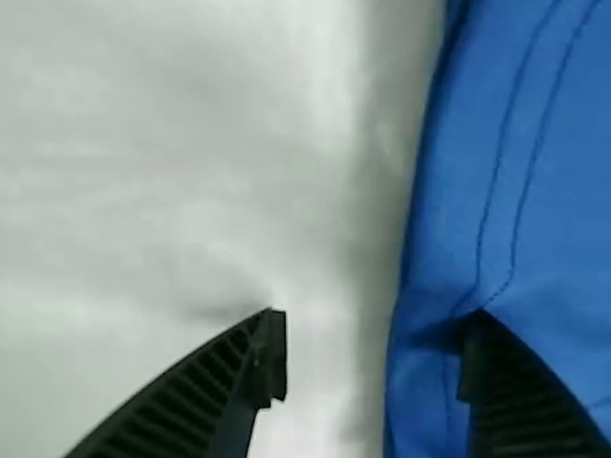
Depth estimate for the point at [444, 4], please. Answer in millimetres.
94 mm

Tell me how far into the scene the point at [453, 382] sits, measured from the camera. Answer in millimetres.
130 mm

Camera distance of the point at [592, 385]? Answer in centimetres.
13.4 cm

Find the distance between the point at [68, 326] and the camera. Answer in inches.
4.7 in

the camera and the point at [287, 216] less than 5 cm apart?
no

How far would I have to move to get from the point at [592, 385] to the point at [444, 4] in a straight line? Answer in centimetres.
9.0 cm

